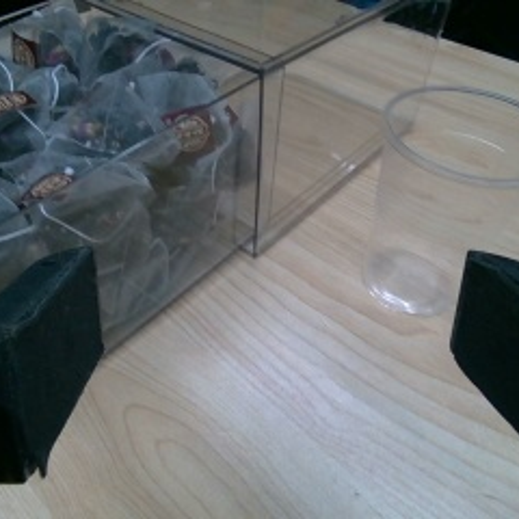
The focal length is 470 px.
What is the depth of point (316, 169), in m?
0.27
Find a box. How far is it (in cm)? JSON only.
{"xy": [184, 189], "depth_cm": 20.3}
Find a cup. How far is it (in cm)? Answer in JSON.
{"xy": [474, 148], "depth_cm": 22.1}
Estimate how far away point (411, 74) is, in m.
0.30
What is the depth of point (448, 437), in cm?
19.7
